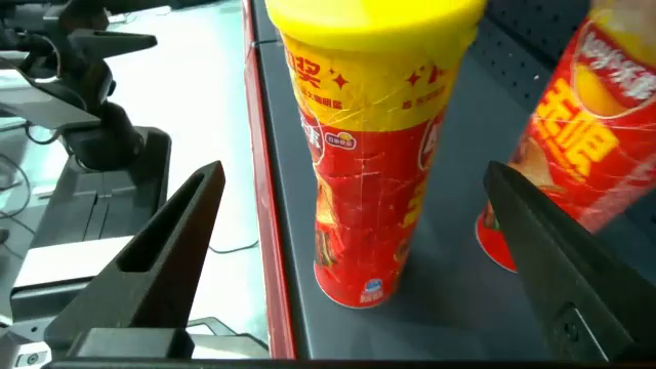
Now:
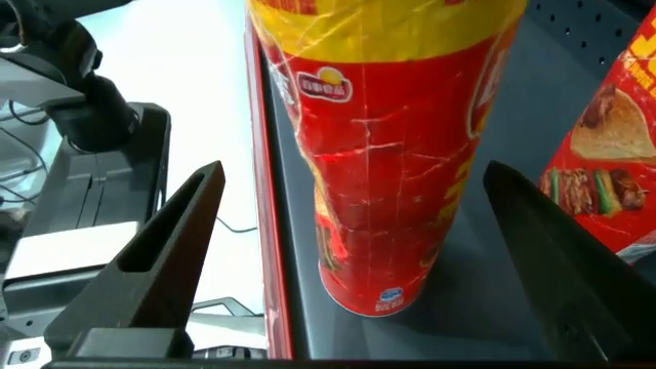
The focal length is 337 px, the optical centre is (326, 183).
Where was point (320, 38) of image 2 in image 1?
[341, 119]
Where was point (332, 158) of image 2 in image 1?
[340, 179]
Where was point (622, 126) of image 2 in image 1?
[534, 163]
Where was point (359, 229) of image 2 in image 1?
[353, 227]
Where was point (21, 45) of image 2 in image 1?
[55, 77]
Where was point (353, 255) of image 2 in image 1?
[348, 248]
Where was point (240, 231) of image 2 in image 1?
[226, 251]
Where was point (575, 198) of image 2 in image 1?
hidden
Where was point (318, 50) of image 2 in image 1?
[340, 124]
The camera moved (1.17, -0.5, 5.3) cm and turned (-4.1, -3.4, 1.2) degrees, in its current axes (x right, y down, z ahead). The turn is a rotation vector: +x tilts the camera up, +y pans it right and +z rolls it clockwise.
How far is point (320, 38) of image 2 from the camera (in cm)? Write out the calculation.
Match in image 1: (341, 119)
Lens distortion: small
Without the rotation = (341, 119) rotated by (4.1, 3.4, -1.2) degrees = (360, 93)
Parallax in y = 93 − 38 = 55 px
Pixels from centre = 93 − 183 = -90 px
Depth = (focal length × move down − pixels from centre × move ahead) / parallax = (337 × (-0.5) − (-90) × 5.3) / 55 = (-168.5 − (-477)) / 55 = 308.5 / 55 = 5.6 cm
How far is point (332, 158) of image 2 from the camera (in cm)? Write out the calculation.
Match in image 1: (340, 179)
Lens distortion: small
Without the rotation = (340, 179) rotated by (4.1, 3.4, -1.2) degrees = (360, 154)
Parallax in x = 360 − 332 = 28 px
Pixels from centre = 360 − 326 = 34 px
Depth = (focal length × move right − pixels from centre × move ahead) / parallax = (337 × 1.17 − 34 × 5.3) / 28 = (394.29 − 180.2) / 28 = 214.09 / 28 = 7.6 cm
